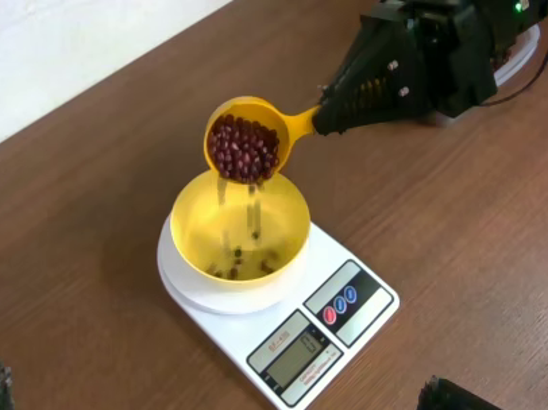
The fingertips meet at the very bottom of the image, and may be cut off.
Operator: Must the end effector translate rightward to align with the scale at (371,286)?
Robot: yes
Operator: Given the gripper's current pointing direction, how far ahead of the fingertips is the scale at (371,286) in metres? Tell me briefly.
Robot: 0.28 m more.
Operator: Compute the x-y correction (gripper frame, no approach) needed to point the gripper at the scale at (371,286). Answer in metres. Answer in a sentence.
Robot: Shift 0.14 m right and 0.14 m down.
